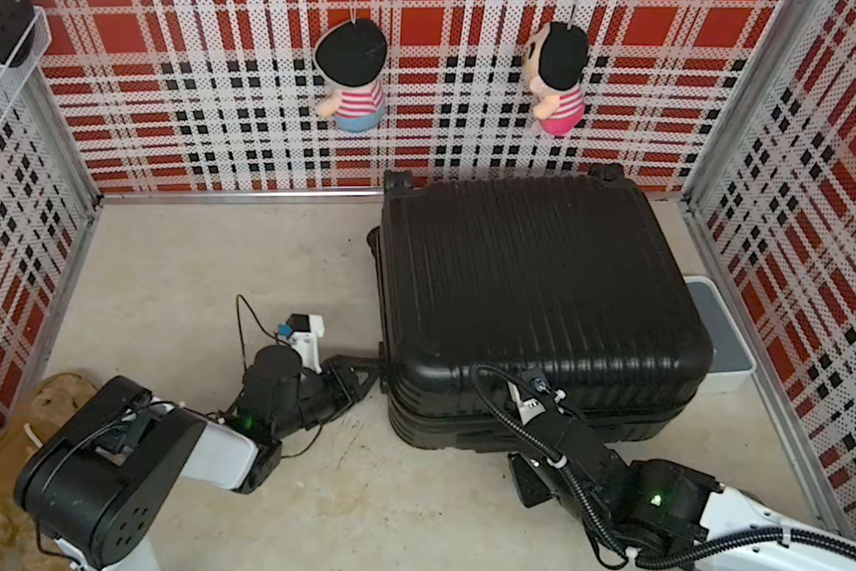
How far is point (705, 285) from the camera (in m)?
1.04
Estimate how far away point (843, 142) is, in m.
0.90
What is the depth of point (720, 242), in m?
1.21
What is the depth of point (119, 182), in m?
1.26
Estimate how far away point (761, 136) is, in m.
1.09
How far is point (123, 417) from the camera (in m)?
0.56
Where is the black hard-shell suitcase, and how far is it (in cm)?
(530, 274), 86.3 cm
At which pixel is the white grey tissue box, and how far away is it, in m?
(733, 362), 0.949 m
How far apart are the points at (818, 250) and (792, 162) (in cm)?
14.8
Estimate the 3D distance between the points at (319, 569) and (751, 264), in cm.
87.8
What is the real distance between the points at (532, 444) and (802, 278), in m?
0.67
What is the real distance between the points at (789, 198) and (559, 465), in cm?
71.4
